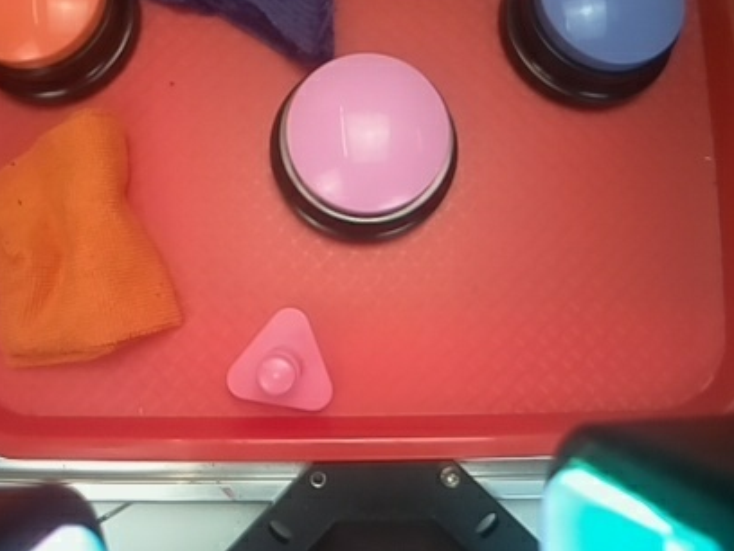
Operator: Suppose a haze effect is added that grows stronger toward the bottom of the picture; which of the pink peg or the pink button at <366, 135> looks hazier?
Robot: the pink peg
Operator: If each object's y is its pixel distance from the top edge of the image, which is nearer zero, the pink button at <366, 135> or the pink peg?
Robot: the pink button
